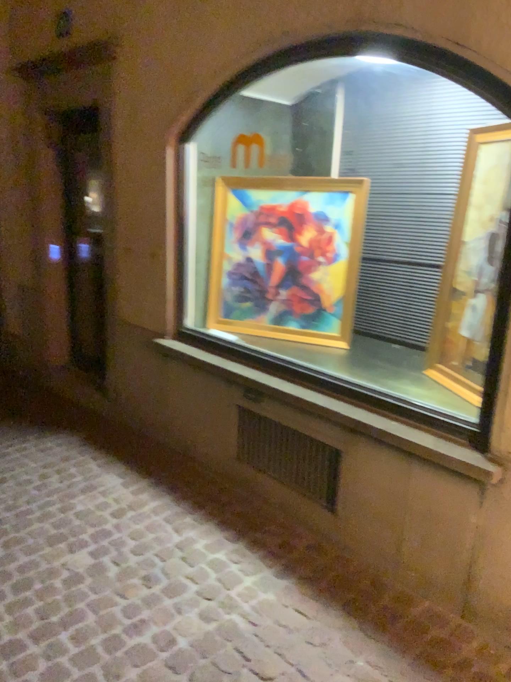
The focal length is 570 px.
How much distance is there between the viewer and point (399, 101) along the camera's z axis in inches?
122

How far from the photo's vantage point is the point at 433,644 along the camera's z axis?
201cm

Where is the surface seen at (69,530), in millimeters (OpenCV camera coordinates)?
(-858, 910, 2643)

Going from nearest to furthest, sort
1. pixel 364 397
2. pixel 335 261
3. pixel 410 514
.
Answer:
pixel 410 514
pixel 364 397
pixel 335 261

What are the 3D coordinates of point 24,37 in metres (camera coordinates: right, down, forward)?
(-1.68, -2.16, 4.16)

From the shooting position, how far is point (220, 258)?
11.2 feet

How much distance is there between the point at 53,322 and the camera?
4.57 m

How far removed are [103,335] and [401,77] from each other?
9.69ft

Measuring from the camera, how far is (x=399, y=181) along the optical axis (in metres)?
3.16

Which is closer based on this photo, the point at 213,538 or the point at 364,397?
the point at 364,397

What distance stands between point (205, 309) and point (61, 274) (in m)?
1.62

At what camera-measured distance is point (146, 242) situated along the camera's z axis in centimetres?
340

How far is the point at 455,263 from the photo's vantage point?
253cm

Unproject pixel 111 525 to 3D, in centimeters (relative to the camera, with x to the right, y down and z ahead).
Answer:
(-67, 90, 268)

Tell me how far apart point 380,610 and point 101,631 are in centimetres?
103

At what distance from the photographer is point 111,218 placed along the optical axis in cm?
360

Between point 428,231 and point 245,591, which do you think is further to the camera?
point 428,231

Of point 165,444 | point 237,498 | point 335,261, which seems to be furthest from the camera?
point 165,444

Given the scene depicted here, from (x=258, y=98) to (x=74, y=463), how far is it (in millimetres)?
2388

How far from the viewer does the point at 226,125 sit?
3324 millimetres

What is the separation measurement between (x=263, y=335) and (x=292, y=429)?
0.84m

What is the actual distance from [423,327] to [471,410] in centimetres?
91

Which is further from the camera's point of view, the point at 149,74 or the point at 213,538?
the point at 149,74
